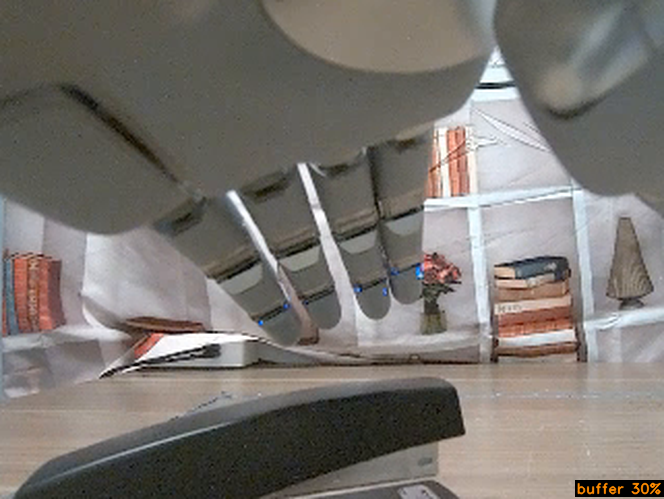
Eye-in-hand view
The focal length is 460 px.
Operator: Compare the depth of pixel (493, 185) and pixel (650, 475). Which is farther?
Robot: pixel (493, 185)
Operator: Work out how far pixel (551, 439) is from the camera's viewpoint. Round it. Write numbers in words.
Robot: twenty-nine centimetres
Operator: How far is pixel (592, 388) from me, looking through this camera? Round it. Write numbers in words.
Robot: forty-six centimetres
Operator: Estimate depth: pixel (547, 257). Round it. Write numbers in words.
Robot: sixty-nine centimetres
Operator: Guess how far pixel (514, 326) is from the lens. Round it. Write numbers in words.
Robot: sixty-eight centimetres
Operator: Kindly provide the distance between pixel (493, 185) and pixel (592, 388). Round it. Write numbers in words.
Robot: thirty-four centimetres
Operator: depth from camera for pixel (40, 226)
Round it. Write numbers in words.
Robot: seventy-five centimetres
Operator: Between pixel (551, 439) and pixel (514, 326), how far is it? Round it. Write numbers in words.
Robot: forty-one centimetres
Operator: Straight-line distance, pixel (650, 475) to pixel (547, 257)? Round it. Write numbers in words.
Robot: fifty-one centimetres
